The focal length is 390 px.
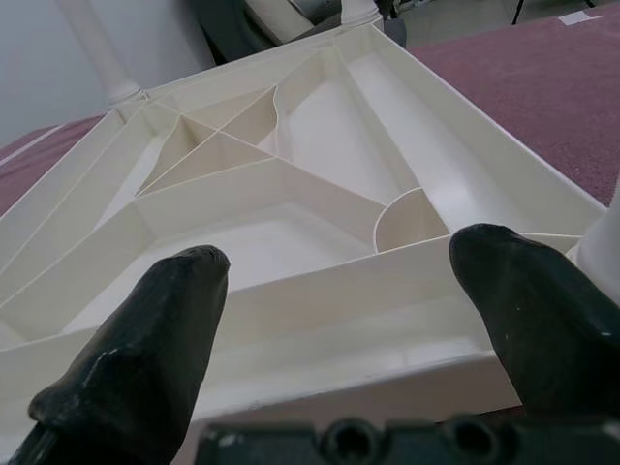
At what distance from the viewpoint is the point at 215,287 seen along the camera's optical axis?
93mm

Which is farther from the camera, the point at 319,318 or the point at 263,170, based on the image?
the point at 263,170

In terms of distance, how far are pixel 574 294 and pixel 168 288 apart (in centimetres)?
7.1

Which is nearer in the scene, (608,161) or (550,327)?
(550,327)

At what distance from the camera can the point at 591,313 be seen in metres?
0.062

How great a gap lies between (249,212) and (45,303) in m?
0.102

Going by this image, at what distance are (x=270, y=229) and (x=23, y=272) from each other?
4.83 inches

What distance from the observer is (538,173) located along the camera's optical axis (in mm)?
134

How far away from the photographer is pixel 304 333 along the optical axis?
132mm

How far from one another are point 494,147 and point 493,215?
3.1 cm

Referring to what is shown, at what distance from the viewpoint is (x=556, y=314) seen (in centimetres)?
6.5

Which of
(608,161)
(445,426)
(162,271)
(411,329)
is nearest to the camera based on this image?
(445,426)

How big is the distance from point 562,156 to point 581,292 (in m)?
0.138

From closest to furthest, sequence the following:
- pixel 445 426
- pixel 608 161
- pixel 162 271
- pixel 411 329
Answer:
pixel 445 426 → pixel 162 271 → pixel 411 329 → pixel 608 161

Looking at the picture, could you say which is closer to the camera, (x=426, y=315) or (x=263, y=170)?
(x=426, y=315)

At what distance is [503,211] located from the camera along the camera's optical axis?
0.478 feet

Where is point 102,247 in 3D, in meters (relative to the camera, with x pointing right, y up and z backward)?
(-0.102, -0.010, -0.191)

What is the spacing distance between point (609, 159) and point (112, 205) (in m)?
0.282

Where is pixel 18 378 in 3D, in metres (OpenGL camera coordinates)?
(-0.106, -0.054, -0.142)

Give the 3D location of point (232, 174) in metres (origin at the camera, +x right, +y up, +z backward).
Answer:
(-0.041, 0.028, -0.204)

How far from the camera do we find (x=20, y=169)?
442 millimetres

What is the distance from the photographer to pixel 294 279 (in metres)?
0.126

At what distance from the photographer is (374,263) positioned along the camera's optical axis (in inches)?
4.86
